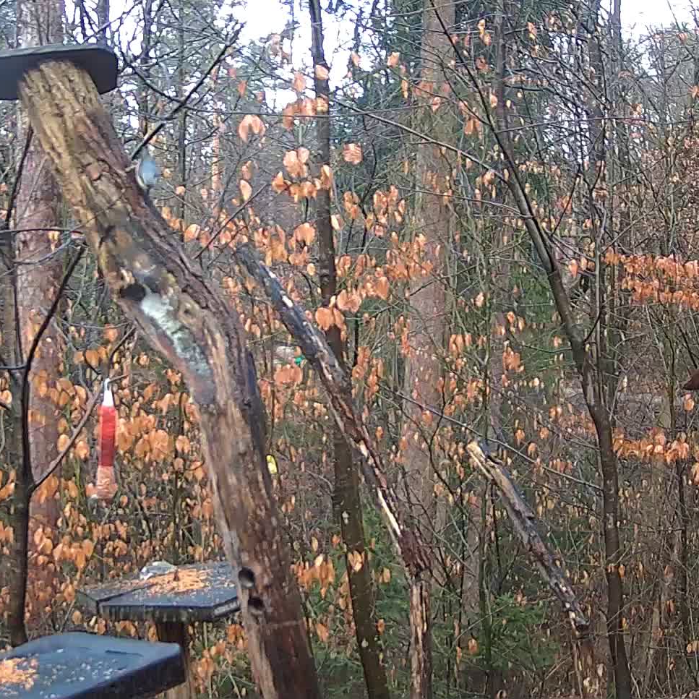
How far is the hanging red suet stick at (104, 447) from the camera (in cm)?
320.1
